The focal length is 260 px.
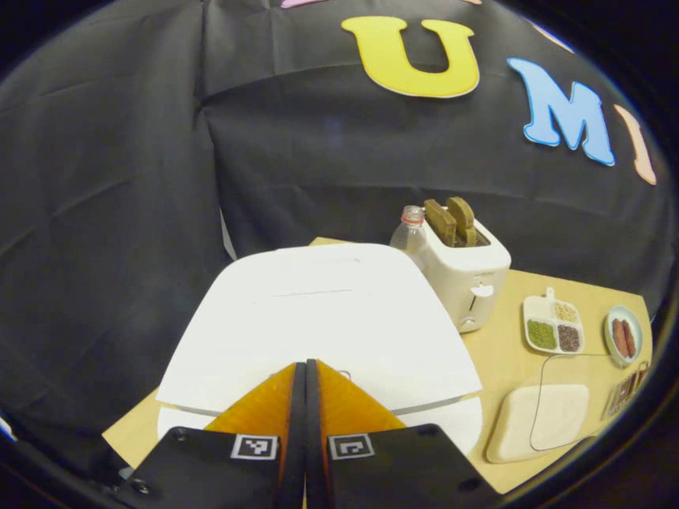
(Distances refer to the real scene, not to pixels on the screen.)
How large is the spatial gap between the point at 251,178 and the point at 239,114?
0.15m

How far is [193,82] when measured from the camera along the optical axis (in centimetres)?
32.5

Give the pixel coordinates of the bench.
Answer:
(510,366)

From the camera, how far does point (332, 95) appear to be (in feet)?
1.05

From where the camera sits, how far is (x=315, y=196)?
1.496 feet

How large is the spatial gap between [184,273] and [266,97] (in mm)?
409

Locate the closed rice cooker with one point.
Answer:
(318, 318)

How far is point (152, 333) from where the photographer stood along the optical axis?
1.209ft

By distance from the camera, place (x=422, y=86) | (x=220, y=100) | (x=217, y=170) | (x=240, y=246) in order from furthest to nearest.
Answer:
(x=240, y=246) > (x=217, y=170) > (x=220, y=100) > (x=422, y=86)

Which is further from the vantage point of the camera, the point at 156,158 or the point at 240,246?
the point at 240,246

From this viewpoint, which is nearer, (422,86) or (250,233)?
(422,86)

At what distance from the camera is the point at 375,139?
35.7 centimetres

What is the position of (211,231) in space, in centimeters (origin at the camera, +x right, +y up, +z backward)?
(-26.9, 5.6, -48.2)

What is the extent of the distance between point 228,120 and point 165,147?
133mm

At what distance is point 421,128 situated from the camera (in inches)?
12.88

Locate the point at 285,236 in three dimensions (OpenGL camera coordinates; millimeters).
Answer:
(-117, 45, -540)

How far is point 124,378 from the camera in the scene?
0.31 metres

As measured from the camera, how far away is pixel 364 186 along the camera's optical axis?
41.7 cm

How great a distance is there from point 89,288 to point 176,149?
0.32 metres
